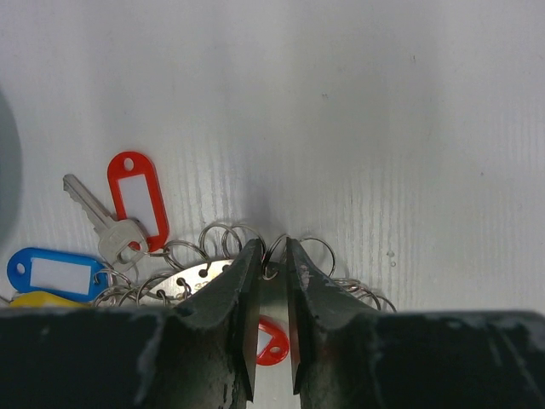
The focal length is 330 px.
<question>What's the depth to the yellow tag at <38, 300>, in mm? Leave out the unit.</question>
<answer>157</answer>
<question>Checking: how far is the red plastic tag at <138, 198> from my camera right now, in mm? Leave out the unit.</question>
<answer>158</answer>
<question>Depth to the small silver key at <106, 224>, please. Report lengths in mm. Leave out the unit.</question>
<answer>158</answer>
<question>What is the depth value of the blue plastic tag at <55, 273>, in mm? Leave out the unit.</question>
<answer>160</answer>
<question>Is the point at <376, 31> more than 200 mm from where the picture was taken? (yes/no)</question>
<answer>no</answer>
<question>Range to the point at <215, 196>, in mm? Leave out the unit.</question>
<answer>158</answer>
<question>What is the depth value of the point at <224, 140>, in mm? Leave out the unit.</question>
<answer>155</answer>
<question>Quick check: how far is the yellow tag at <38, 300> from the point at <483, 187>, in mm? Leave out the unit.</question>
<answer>220</answer>
